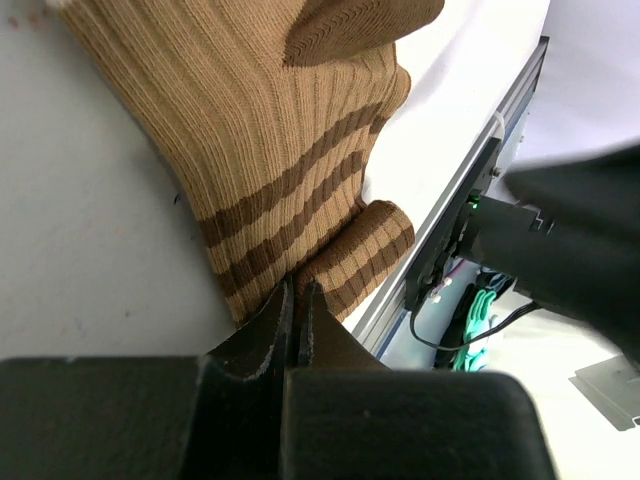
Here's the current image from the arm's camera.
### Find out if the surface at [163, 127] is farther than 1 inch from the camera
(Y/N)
Y

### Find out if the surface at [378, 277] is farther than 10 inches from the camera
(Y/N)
N

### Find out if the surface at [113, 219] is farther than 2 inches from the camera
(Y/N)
Y

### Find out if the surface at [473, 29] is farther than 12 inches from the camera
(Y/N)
N

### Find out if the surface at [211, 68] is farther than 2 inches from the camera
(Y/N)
Y

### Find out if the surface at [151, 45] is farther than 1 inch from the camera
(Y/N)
Y

